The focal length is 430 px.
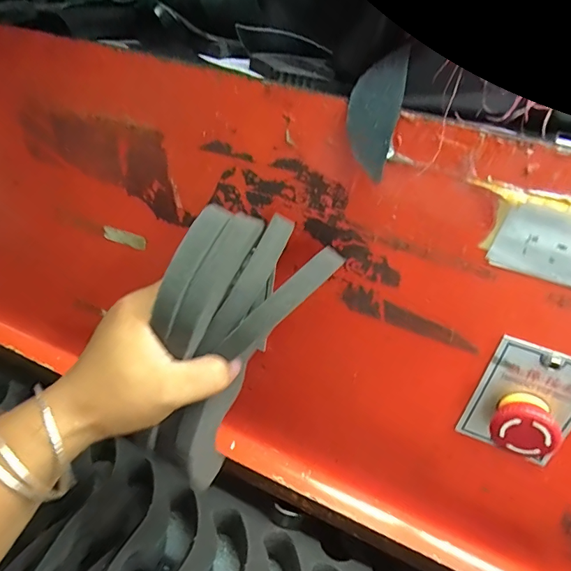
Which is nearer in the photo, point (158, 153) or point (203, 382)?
point (203, 382)

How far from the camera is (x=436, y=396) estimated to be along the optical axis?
0.309 metres

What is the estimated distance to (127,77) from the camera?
0.283 meters

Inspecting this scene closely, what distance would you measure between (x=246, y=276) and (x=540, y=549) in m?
0.319

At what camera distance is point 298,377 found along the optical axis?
1.205 feet

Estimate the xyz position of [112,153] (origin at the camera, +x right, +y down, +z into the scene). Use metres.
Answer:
(-0.130, -0.099, 0.324)

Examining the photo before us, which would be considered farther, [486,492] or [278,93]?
[486,492]

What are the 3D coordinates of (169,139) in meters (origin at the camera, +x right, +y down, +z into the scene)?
(-0.079, -0.100, 0.295)

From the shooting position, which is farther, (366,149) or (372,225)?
(372,225)

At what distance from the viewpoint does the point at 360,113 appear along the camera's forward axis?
230 millimetres

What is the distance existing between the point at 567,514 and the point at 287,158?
1.048 feet

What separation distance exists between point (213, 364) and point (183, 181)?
133 mm

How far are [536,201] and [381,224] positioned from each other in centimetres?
8.1

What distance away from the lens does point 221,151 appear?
0.921ft

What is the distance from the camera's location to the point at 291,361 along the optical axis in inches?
14.06

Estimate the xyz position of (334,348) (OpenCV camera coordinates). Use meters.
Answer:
(0.038, 0.048, 0.332)

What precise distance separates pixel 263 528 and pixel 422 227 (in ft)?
1.106

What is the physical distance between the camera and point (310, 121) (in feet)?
0.814

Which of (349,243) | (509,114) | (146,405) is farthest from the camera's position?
(349,243)

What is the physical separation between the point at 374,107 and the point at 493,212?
3.35 inches

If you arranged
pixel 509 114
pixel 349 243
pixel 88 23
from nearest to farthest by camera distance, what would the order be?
pixel 509 114, pixel 349 243, pixel 88 23

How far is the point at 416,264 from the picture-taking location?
26.6 centimetres

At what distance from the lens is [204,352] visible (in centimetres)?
26.9
